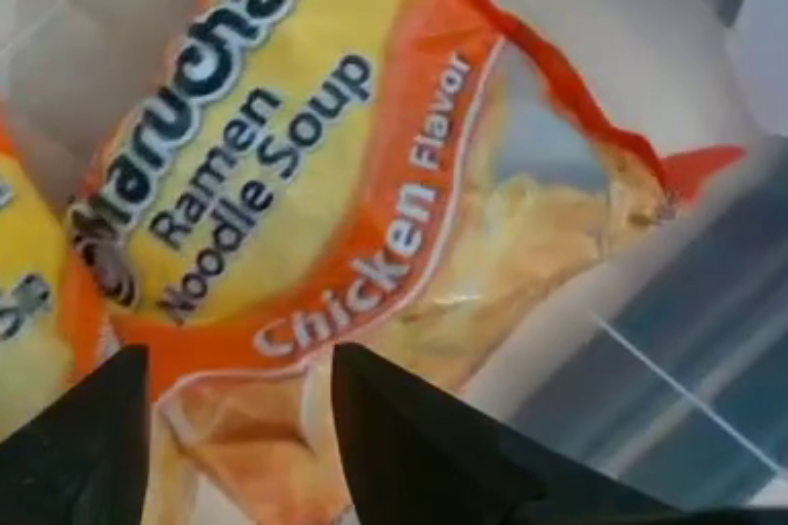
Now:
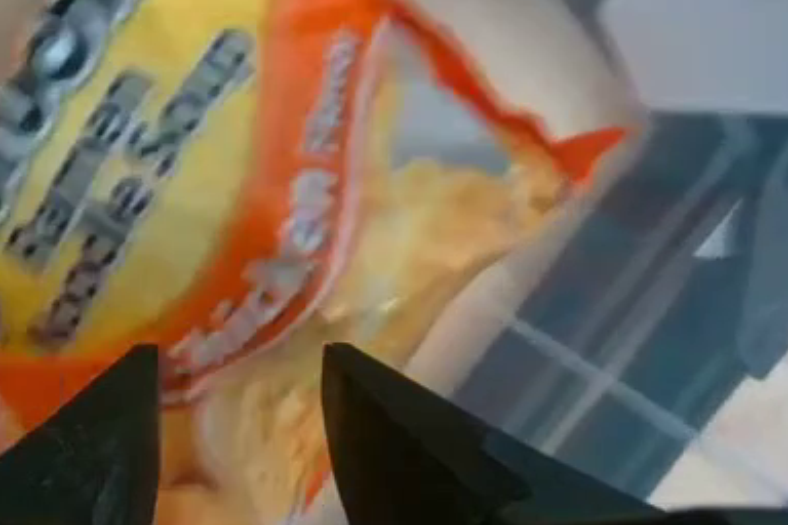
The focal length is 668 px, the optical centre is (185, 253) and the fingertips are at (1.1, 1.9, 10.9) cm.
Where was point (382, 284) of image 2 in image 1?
[472, 285]
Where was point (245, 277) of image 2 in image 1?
[349, 271]
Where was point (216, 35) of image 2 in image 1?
[341, 58]
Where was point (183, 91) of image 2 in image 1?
[310, 106]
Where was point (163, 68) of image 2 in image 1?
[293, 86]
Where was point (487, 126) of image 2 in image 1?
[589, 144]
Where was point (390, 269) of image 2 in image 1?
[481, 273]
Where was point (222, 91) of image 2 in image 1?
[343, 108]
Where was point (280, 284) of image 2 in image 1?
[379, 278]
